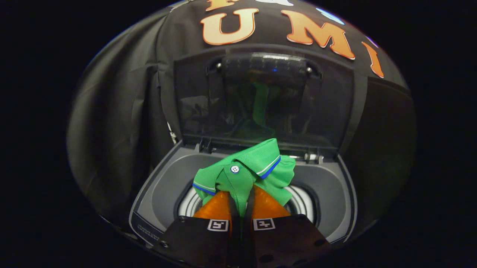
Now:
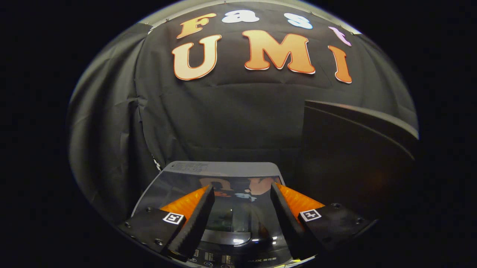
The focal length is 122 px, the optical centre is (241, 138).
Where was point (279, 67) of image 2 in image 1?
[322, 45]
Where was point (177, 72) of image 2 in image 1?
[207, 37]
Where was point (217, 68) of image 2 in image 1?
[255, 35]
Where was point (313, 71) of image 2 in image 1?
[354, 57]
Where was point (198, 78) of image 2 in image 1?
[233, 43]
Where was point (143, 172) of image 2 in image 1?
[155, 143]
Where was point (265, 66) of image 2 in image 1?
[308, 41]
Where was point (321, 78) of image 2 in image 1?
[359, 66]
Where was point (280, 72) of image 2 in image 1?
[323, 50]
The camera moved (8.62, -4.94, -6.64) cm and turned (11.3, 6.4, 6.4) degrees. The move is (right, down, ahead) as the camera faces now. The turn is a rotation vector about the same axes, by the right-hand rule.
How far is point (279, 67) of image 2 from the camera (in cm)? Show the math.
In image 1: (322, 45)
Lens distortion: too large to triangulate
Depth by eye ~ 46.7 cm
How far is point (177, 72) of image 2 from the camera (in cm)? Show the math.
In image 1: (207, 37)
Lens distortion: too large to triangulate
Depth by eye ~ 53.4 cm
